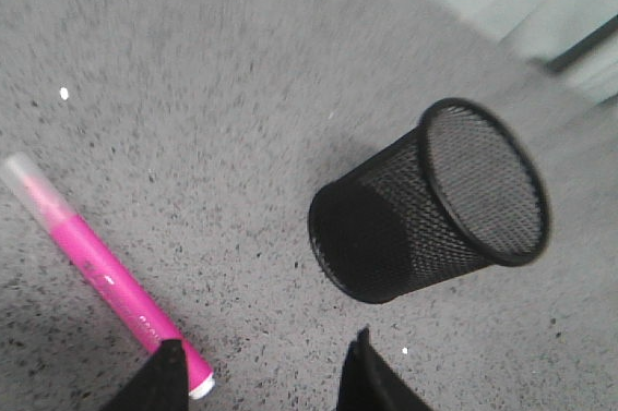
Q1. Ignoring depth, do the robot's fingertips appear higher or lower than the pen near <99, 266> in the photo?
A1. lower

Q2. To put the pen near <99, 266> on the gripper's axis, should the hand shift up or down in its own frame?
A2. down

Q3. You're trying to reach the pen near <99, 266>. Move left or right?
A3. left

